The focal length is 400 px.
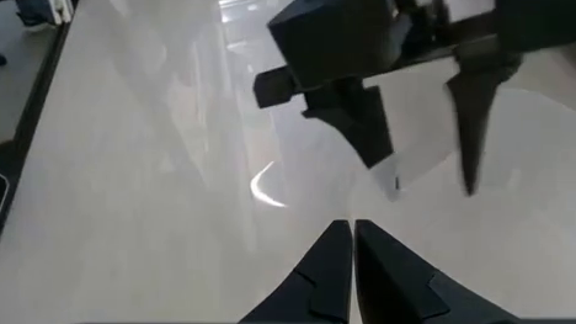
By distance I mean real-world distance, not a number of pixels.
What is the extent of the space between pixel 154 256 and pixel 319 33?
0.701 feet

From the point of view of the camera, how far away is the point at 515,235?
258 mm

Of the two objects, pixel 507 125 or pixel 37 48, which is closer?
pixel 507 125

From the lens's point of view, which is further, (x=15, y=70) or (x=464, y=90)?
(x=15, y=70)

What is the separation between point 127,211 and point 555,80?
39.1 centimetres

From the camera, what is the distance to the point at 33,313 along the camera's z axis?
0.932 feet

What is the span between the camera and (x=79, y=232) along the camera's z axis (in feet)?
1.07

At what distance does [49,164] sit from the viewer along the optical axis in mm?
386

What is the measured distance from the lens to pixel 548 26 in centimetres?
15.0

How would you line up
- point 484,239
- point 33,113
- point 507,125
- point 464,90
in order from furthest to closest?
point 33,113 → point 507,125 → point 484,239 → point 464,90

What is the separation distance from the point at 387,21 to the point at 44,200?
0.33m

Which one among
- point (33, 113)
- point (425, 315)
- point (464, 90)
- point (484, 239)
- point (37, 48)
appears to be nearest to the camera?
point (425, 315)

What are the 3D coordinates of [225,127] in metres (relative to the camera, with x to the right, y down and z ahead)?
(-0.056, -0.031, 0.380)

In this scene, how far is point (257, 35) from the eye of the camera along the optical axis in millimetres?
481

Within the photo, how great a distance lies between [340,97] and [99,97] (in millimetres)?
320

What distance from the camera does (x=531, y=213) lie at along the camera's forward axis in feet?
0.88

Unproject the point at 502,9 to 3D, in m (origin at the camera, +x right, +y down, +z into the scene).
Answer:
(0.087, -0.062, 0.157)

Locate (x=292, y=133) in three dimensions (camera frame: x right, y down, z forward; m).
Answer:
(0.005, -0.025, 0.361)

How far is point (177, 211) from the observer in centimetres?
32.3

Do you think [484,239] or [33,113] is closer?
[484,239]

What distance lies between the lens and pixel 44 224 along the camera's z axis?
33.7 centimetres

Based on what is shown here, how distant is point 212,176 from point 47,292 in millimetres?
141

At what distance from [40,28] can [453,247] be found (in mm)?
597
